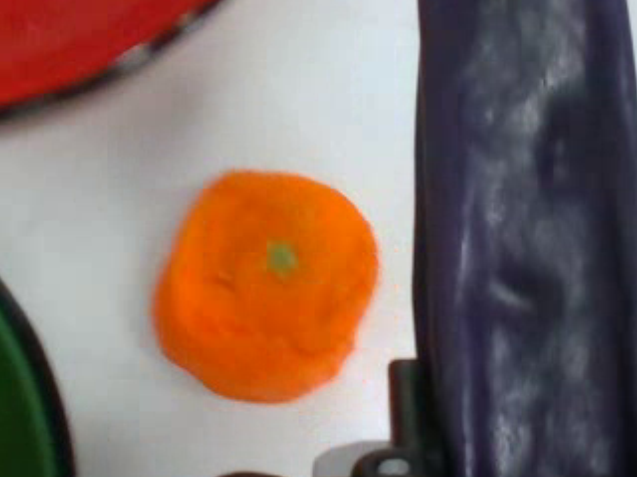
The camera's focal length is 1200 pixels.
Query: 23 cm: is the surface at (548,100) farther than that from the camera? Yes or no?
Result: No
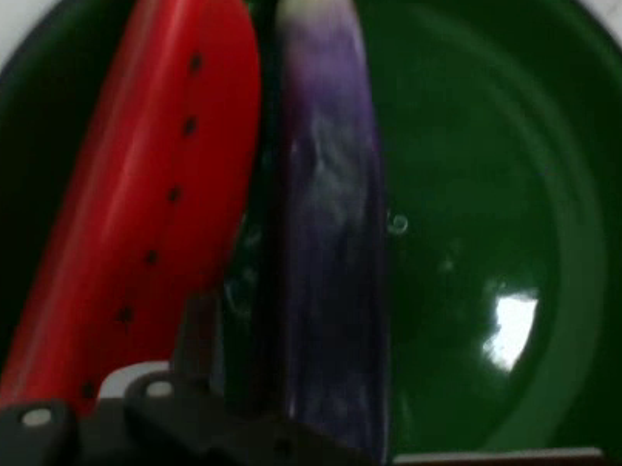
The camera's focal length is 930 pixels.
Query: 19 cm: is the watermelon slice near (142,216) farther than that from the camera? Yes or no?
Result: Yes
